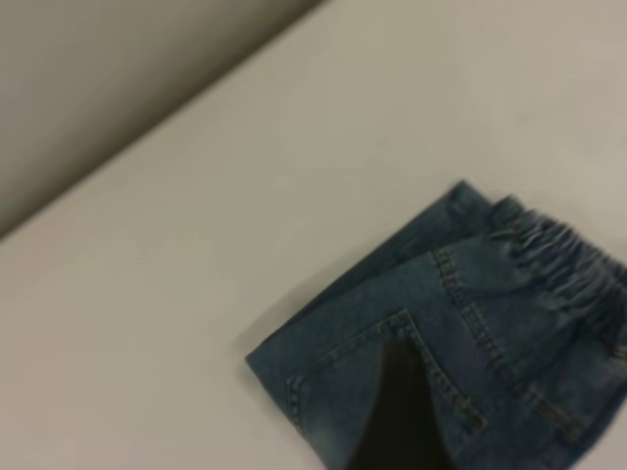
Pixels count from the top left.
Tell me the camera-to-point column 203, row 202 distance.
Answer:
About 46.9cm.
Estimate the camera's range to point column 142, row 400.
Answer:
About 43.9cm.
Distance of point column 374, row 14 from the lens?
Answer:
About 49.2cm.
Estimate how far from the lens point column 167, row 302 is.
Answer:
About 45.6cm.
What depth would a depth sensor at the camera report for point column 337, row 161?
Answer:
About 46.7cm.
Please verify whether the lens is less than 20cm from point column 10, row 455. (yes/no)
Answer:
No.
